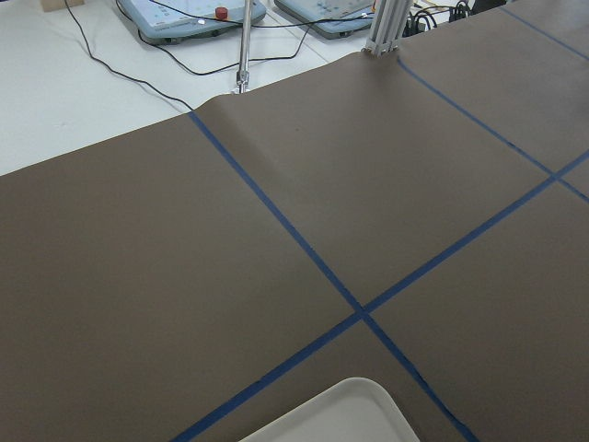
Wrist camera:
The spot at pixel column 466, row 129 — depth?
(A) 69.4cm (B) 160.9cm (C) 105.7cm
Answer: A
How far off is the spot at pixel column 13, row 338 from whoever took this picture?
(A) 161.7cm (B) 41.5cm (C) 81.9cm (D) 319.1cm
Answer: B
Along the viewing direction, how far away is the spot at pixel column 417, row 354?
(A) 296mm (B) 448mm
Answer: B
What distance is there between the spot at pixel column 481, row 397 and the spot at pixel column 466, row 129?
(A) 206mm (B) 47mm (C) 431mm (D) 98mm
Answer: C
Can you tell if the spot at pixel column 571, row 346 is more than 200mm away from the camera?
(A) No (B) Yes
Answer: B
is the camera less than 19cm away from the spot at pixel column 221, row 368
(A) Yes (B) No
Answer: B
